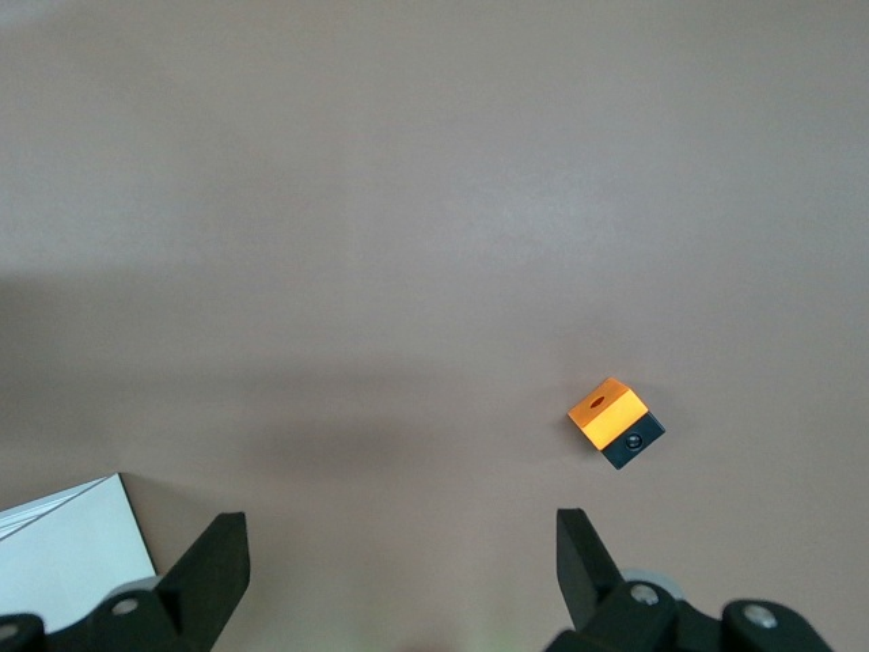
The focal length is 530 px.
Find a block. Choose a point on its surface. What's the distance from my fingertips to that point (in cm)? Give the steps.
Where the fingertips would meet: pixel (403, 519), depth ≈ 16.4 cm
Block: pixel (617, 421), depth ≈ 58.5 cm
Ahead = object depth - fingertip depth = 58.5 - 16.4 = 42.1 cm
Right of the fingertips ≈ 21.1 cm
Down from the fingertips ≈ 4.5 cm
Distance = √(ahead² + right² + down²) = √(42.1² + 21.1² + 4.5²) = 47.3 cm
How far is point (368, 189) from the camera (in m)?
0.642
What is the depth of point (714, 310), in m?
0.645
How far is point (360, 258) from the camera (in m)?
0.650
